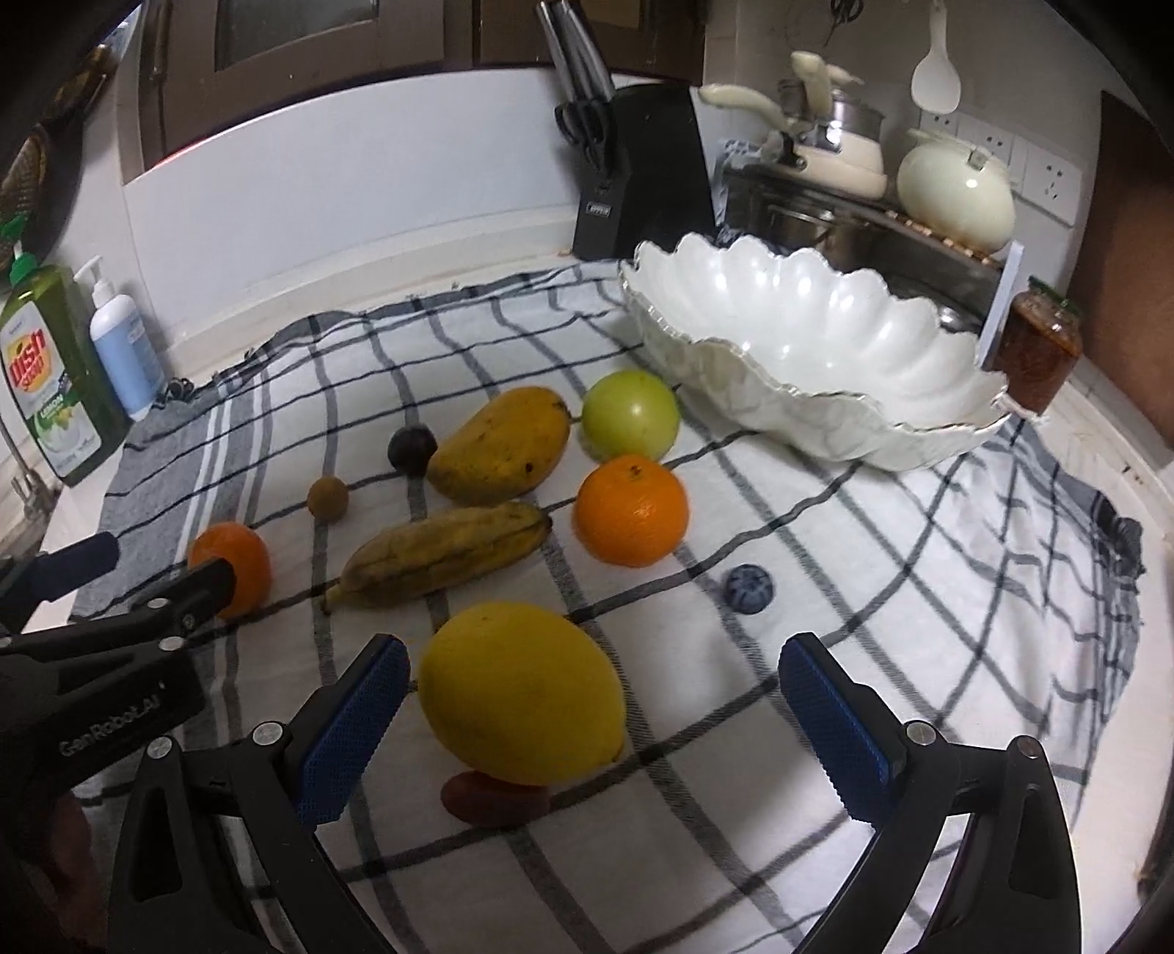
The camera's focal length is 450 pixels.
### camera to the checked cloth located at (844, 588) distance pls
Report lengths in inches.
7.2 in

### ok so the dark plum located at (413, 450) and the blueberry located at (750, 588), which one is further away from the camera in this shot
The dark plum

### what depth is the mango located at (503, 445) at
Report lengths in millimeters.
198 mm

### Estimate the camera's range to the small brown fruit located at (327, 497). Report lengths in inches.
7.7 in

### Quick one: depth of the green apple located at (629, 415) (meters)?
0.206 m

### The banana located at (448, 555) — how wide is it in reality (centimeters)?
3.0 cm

